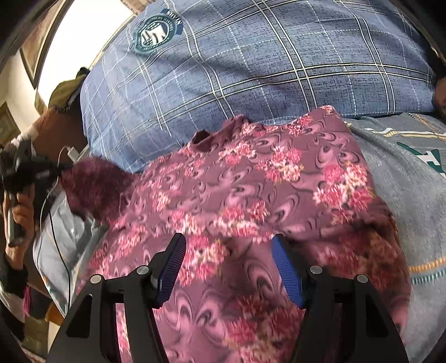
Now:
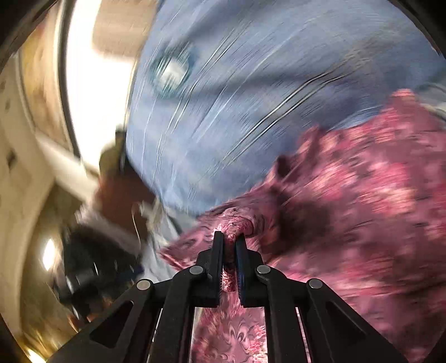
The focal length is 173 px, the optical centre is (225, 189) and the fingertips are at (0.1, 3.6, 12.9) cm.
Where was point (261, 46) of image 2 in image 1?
[233, 41]
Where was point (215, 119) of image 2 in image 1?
[167, 83]
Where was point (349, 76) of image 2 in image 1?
[288, 85]
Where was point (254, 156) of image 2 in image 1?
[183, 124]
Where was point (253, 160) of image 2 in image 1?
[182, 127]
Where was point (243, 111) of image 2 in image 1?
[191, 84]
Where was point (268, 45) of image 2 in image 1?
[238, 42]
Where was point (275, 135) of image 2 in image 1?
[207, 112]
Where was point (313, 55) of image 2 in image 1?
[265, 60]
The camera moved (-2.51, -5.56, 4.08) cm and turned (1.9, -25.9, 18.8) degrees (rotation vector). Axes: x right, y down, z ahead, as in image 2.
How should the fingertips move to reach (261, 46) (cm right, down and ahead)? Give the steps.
In image 1: (233, 41)
Lens distortion: too large to triangulate
Depth by eye ≈ 18.4 cm
Right of the camera ≈ 5.2 cm
Down from the camera ≈ -20.9 cm
From the fingertips = (right, down, depth) − fingertips = (5.2, -20.9, 18.4) − (0.1, 3.6, 12.9) = (5.1, -24.5, 5.5) cm
Between the fingers? no
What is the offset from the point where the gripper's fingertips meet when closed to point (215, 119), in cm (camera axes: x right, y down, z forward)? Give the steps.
In image 1: (167, 83)
Lens distortion: too large to triangulate
Depth by eye ≈ 32.6 cm
Right of the camera ≈ -2.1 cm
Down from the camera ≈ -14.1 cm
From the fingertips = (right, down, depth) − fingertips = (-2.1, -14.1, 32.6) − (0.1, 3.6, 12.9) = (-2.2, -17.7, 19.7) cm
Between the fingers? no
